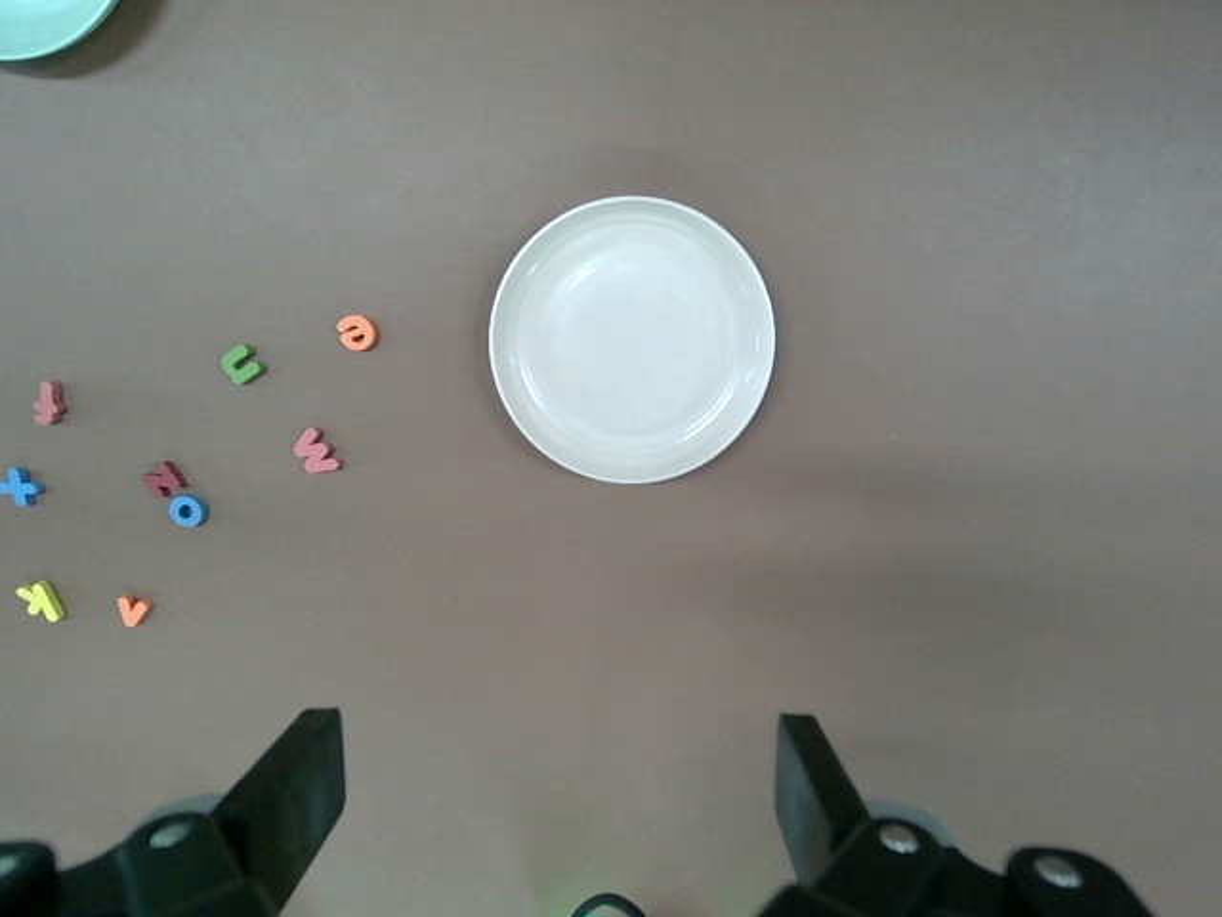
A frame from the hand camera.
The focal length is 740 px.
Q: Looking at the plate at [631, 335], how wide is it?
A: approx. 7.8 inches
